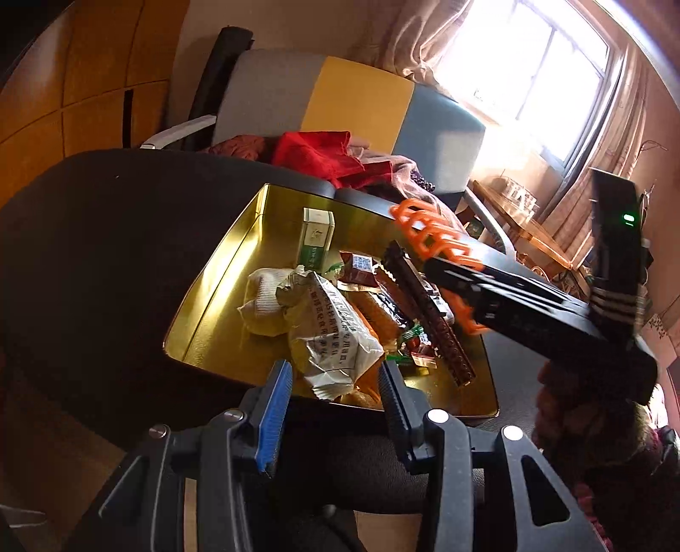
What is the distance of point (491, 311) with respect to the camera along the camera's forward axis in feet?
0.357

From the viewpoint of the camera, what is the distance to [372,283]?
23.1 cm

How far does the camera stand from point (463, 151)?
900mm

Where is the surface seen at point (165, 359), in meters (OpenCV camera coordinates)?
(-0.148, 0.056, 0.190)

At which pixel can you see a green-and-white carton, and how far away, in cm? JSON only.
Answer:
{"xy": [317, 238], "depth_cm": 24.9}

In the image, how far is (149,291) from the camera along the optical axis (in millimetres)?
228

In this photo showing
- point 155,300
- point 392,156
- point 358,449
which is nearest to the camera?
point 358,449

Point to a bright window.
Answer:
(531, 72)

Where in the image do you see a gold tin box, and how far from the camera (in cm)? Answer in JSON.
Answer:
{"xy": [221, 276], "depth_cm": 25.4}

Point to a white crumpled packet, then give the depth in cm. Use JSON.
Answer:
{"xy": [336, 336], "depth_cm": 16.0}

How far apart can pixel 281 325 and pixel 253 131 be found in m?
1.016

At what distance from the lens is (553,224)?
121.4cm

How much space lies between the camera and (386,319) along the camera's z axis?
228mm

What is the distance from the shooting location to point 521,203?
121.2cm

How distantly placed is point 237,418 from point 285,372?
3.6 cm

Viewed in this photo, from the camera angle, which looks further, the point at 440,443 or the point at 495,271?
the point at 495,271

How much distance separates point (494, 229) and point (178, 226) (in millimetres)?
922

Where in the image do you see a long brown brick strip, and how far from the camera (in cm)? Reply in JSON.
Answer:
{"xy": [429, 314], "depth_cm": 21.9}

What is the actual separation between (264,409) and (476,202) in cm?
111.7

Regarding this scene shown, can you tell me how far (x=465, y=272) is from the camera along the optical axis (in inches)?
6.02

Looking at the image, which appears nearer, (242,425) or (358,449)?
(242,425)

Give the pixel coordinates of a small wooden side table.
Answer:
(523,221)

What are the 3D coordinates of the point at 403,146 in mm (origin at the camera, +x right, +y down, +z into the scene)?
(280, -609, 907)
